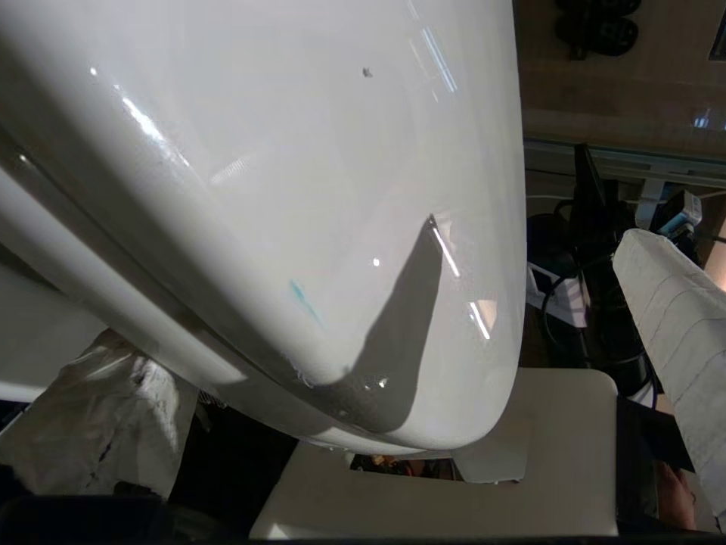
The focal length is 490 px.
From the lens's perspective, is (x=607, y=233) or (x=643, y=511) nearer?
(x=643, y=511)

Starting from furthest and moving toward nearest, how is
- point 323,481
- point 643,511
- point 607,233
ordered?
point 607,233 > point 323,481 > point 643,511

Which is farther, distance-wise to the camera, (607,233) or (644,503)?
(607,233)

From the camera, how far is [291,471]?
0.40 meters

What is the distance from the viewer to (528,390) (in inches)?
14.63

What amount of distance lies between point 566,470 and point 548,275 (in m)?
0.32

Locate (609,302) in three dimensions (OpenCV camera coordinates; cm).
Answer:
(30.2, 3.7, 59.4)

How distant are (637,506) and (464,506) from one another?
104 mm

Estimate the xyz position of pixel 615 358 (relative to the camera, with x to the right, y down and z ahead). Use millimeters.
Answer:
(325, 110, 619)

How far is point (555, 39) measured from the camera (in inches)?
60.21

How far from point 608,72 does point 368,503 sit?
5.226ft

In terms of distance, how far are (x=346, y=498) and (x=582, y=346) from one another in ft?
1.32

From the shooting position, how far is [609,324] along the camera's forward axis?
606 mm

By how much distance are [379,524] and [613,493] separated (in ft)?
0.50

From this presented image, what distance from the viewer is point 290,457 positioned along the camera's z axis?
1.381 feet

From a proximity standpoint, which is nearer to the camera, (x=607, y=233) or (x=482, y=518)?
(x=482, y=518)

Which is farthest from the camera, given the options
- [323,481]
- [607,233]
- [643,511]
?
[607,233]

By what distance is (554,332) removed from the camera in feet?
2.03

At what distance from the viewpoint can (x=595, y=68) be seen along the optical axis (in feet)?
4.98

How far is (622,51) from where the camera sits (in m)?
1.47

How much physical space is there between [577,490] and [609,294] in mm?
354

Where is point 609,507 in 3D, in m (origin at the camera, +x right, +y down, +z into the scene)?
(0.144, 0.138, 0.281)

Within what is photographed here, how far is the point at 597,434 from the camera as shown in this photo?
31.7 centimetres
